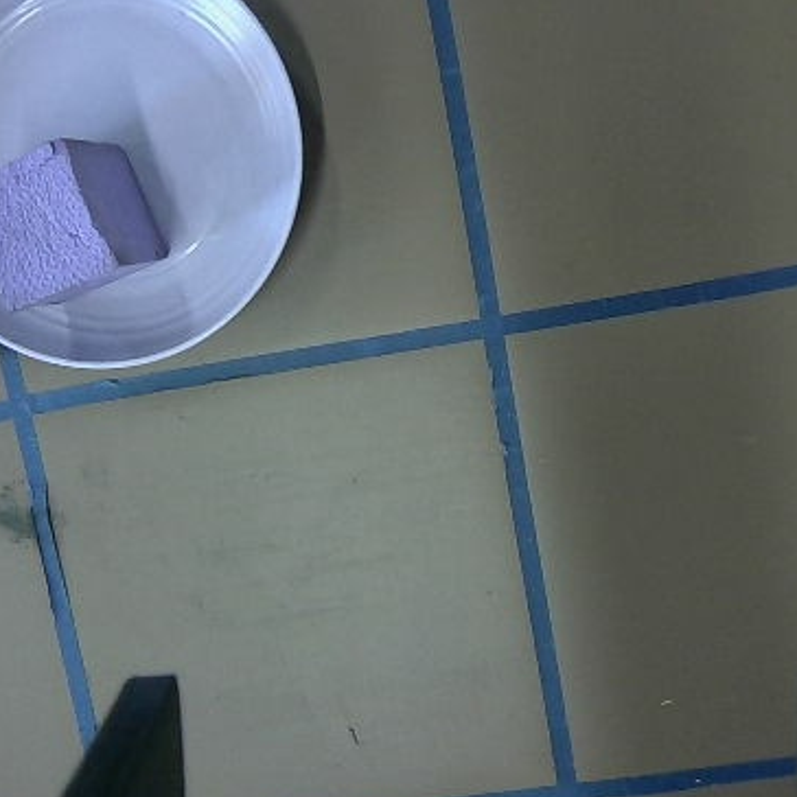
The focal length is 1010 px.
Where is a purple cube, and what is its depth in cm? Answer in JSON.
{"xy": [60, 222], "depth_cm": 42.4}
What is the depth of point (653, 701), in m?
0.498
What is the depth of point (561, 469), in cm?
48.9
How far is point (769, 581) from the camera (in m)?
0.486
